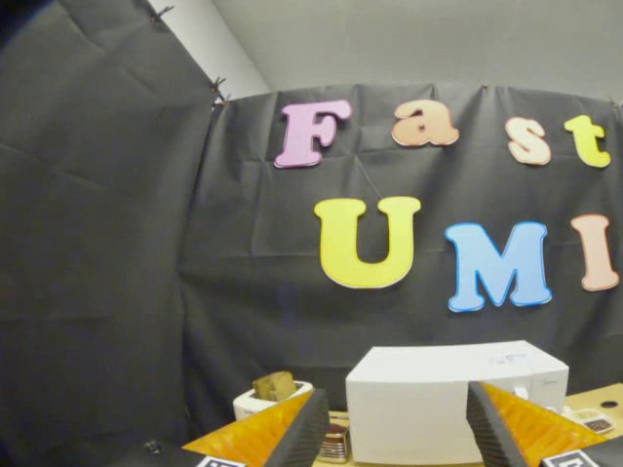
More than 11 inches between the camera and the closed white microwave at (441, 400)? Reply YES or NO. YES
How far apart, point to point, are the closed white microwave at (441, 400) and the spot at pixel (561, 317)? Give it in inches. about 26.1 inches
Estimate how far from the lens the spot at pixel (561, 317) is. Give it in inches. about 29.5 inches
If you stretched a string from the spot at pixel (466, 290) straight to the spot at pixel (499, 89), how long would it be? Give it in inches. about 40.0 inches
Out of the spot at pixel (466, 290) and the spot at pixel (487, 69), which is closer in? the spot at pixel (466, 290)
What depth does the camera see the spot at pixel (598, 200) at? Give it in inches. about 32.2 inches
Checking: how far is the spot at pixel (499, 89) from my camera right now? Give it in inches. about 41.5 inches
